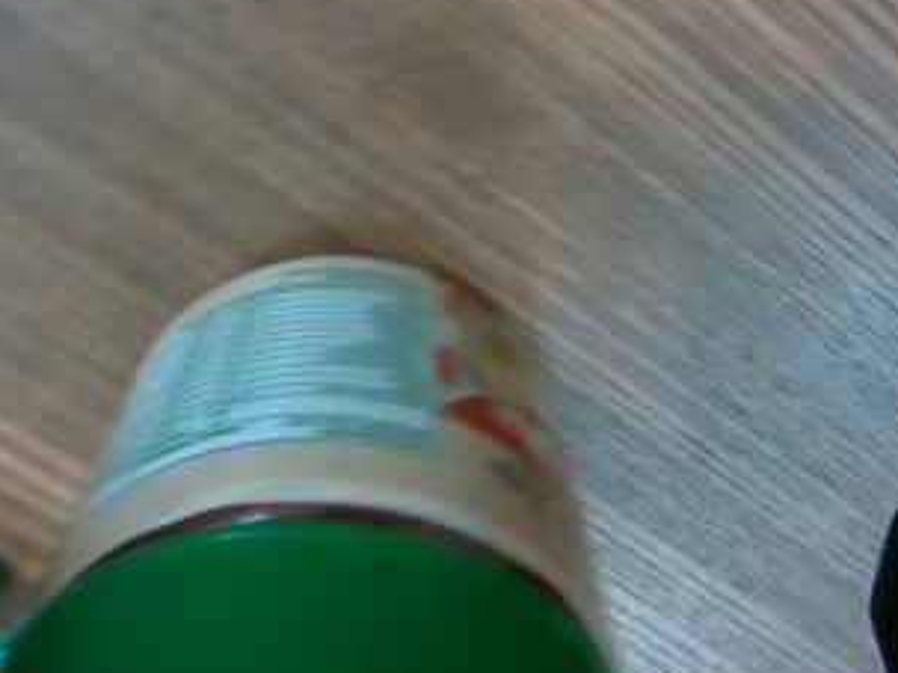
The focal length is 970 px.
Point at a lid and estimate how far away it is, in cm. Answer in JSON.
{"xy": [312, 630], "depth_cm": 7.9}
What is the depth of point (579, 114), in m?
0.14
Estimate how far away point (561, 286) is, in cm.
14.9
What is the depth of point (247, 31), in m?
0.13
